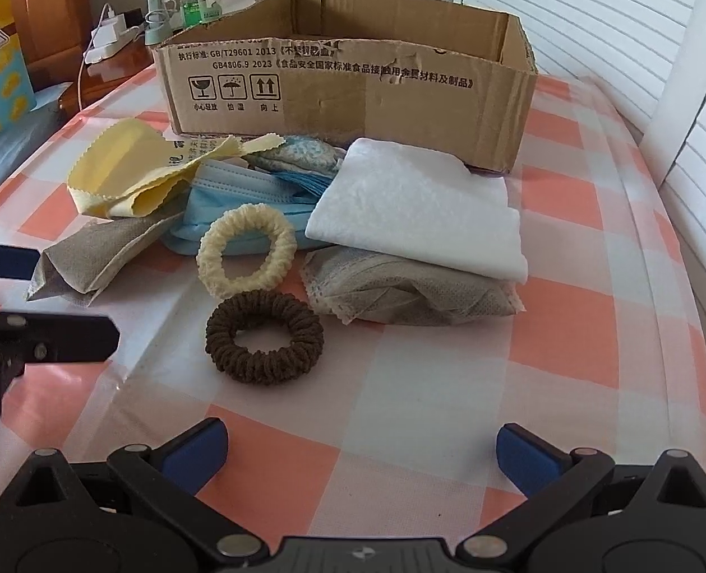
### The surface at 632,349 closer than 400 millimetres to the lens? Answer yes or no.
Yes.

### Can you tell how far the surface at 630,298 is from the camera, in mm? Use a full sentence.
From the viewpoint of this photo, the surface at 630,298 is 191 millimetres away.

### Tell me the distance from the viewpoint to the surface at 418,504. (in mm) Use a full sentence.
In camera coordinates, the surface at 418,504 has a depth of 129 millimetres.

